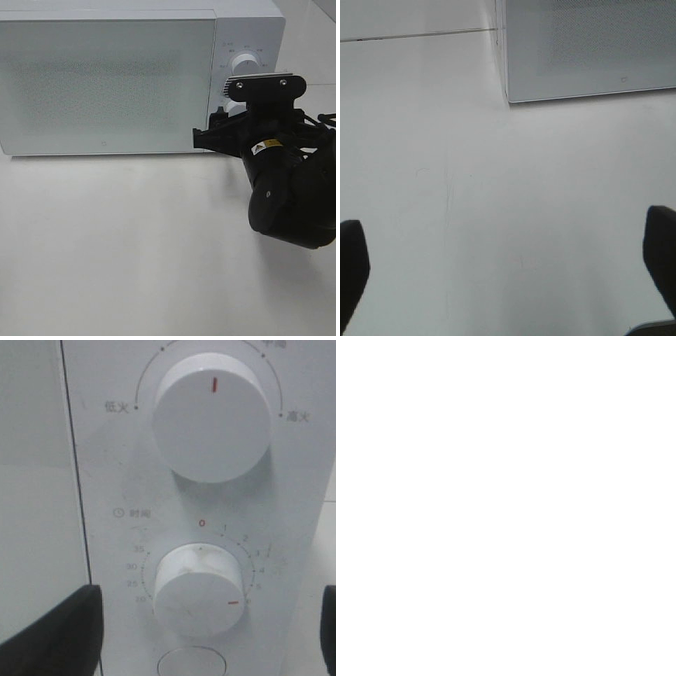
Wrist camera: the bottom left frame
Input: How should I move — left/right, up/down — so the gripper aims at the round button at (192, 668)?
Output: Left: 0.4 in, down: 2.9 in
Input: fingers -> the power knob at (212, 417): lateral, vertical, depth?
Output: Left: 0.0 in, up: 2.2 in, forward: 0.6 in
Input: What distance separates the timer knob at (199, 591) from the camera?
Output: ~5.9 in
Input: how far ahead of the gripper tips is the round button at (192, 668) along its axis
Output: ~2.2 in
